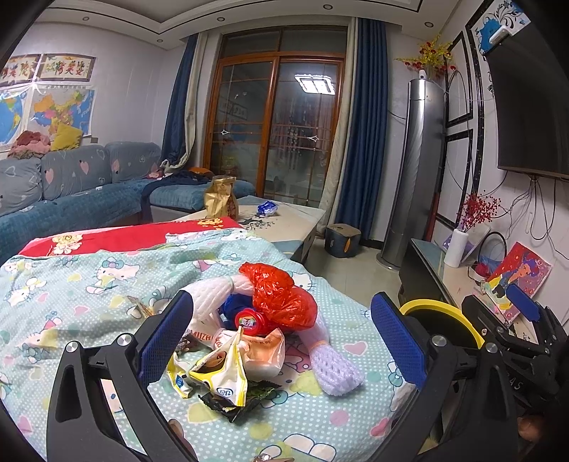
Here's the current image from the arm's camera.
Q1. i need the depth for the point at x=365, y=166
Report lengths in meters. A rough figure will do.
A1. 1.9

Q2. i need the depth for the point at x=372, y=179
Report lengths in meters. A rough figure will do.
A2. 2.0

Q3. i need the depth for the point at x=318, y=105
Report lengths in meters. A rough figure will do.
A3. 2.2

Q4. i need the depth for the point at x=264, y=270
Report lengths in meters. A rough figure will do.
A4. 0.3

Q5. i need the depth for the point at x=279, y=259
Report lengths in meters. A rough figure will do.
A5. 0.5

